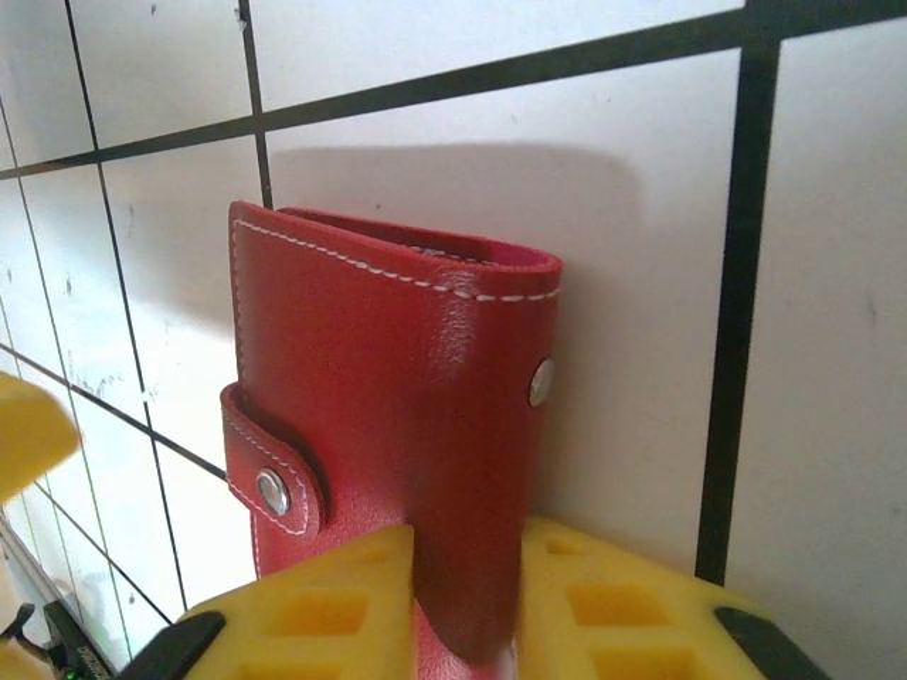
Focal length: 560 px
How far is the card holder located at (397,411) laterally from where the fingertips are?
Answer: left: 0.4 inches
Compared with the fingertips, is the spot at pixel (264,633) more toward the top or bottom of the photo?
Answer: bottom
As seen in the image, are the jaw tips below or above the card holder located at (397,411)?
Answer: below
